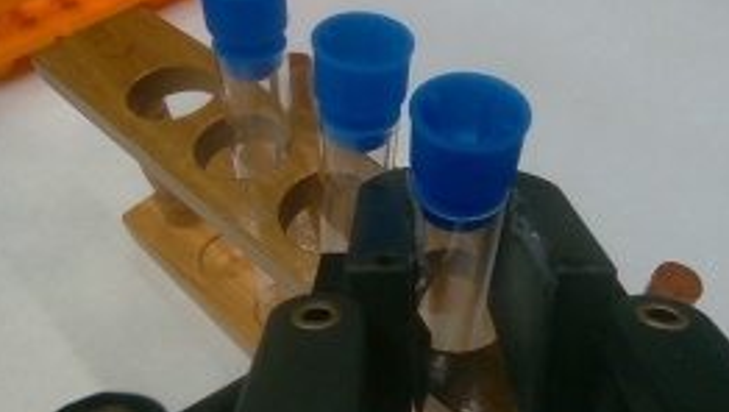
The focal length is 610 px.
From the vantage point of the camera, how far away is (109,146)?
10.66 inches

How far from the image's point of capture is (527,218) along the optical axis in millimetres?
84

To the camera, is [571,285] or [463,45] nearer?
[571,285]

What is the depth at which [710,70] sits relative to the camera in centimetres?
27.8

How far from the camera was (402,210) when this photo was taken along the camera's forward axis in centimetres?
8.6

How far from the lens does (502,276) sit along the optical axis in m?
0.087

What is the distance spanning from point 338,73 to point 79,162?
8.46 inches

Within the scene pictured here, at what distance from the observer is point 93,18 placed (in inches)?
12.29

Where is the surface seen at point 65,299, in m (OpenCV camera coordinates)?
(-0.105, 0.033, 0.219)

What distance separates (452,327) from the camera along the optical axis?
0.088 m

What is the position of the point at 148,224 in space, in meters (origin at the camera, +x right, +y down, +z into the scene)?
(-0.076, 0.006, 0.220)

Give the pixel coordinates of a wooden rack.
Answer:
(210,93)

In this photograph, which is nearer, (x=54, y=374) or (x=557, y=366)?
(x=557, y=366)

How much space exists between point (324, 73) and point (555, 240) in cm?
4.0

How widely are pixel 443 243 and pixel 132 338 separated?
0.526ft

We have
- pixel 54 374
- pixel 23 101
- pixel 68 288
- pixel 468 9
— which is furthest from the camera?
pixel 468 9

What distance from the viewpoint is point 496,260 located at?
0.089 m

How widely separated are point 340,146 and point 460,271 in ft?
0.080
